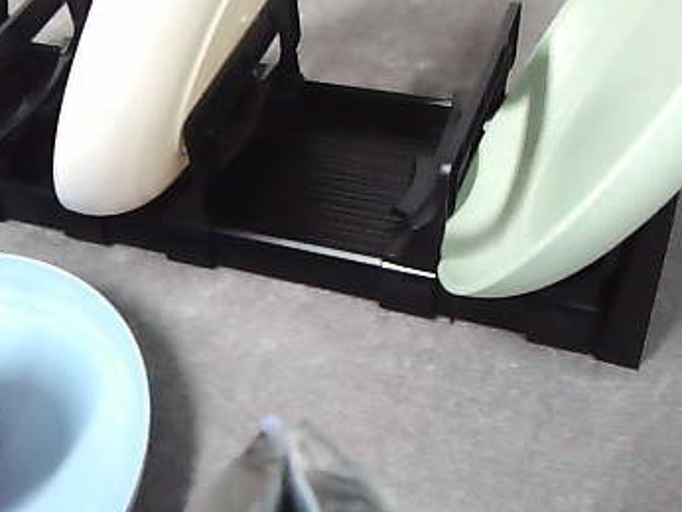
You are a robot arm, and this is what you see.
1. Quick one: depth of the plate rack near column 312, row 193 in mm? (Use "not visible" if it's out of view.)
~414 mm.
2. Depth comparison between the point at column 556, row 341 and the cream-white plate: which is farther? (Use "not visible" if it's out of view.)
The point at column 556, row 341.
3. Estimate, in the real 3D scene, the distance from the point at column 300, row 105 to the point at column 36, row 235. Use mm.
~143 mm.
4. From where this photo was taken, how far away is the blue plate in mm? (Use "not visible" if it's out of view.)
~343 mm.
5. Where in the image do you see a sage-green plate, and how far from the camera (in mm)? (Use "not visible" if it's out of view.)
column 657, row 46, 343 mm
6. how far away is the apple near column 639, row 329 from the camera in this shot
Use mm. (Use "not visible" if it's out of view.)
not visible
